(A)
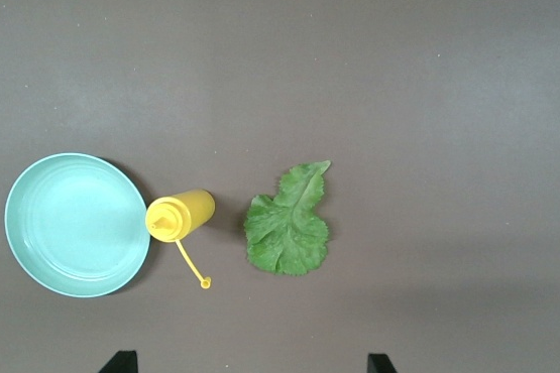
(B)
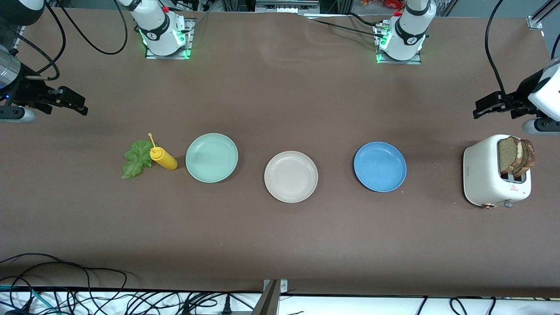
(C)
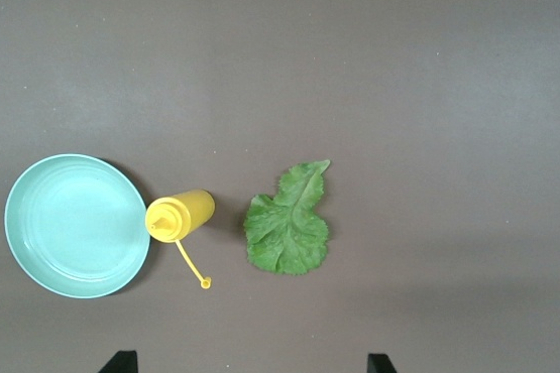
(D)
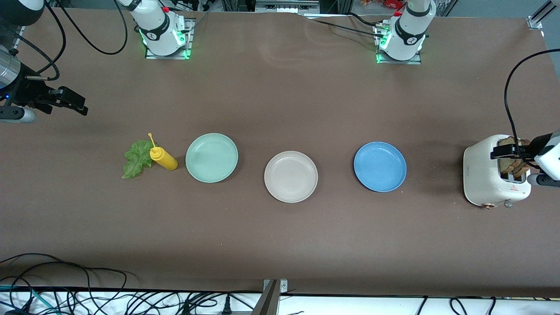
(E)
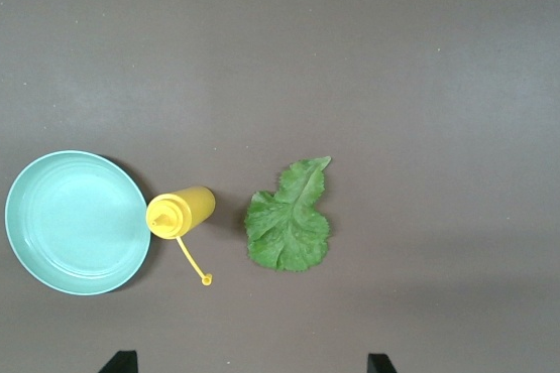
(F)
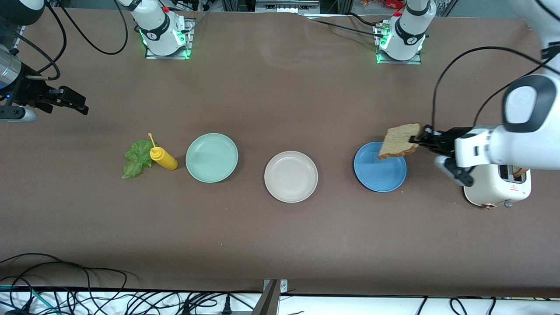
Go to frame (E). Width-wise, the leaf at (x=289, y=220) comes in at 100 mm.
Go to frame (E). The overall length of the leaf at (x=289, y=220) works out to 144 mm.
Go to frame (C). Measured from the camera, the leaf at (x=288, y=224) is 532 mm away.
